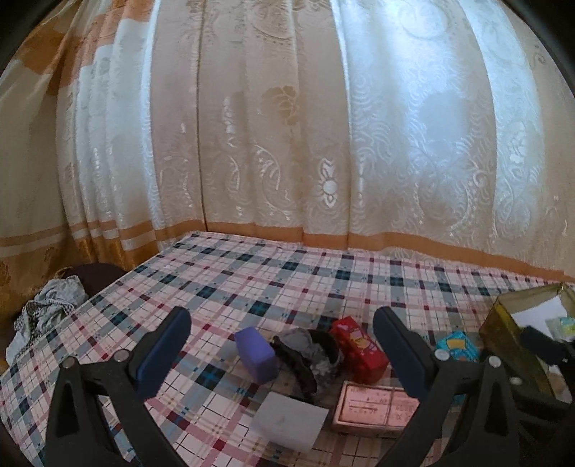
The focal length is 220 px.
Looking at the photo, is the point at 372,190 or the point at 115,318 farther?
the point at 372,190

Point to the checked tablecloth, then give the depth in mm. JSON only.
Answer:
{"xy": [252, 273], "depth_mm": 332}

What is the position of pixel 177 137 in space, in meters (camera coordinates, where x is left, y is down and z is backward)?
(0.220, -0.231, -0.387)

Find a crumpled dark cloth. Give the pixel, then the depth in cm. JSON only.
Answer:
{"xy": [309, 359], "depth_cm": 15.7}

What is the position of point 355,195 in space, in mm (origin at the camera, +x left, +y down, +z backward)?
(-122, -83, -338)

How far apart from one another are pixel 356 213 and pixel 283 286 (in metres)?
0.172

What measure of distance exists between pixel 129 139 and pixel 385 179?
1.909ft

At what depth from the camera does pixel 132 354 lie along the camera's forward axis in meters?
0.061

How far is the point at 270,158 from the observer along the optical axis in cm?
36.9

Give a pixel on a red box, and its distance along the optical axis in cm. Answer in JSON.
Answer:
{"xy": [359, 354], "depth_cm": 15.4}

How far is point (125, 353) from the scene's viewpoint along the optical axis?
0.201ft

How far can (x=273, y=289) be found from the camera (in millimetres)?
295

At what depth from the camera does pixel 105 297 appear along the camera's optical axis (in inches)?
10.27

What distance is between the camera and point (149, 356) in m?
0.063

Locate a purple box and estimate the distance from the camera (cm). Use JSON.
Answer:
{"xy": [256, 354], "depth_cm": 15.4}

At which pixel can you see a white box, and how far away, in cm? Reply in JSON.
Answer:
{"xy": [288, 420], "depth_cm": 11.6}

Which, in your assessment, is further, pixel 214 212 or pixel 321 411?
pixel 214 212

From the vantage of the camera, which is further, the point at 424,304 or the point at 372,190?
the point at 372,190

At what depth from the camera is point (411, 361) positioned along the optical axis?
6.5 cm

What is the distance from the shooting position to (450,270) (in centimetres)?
30.2

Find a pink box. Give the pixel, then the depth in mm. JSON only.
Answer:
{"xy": [374, 410], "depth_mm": 118}

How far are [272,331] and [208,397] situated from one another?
10.0cm

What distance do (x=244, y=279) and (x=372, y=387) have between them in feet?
0.750
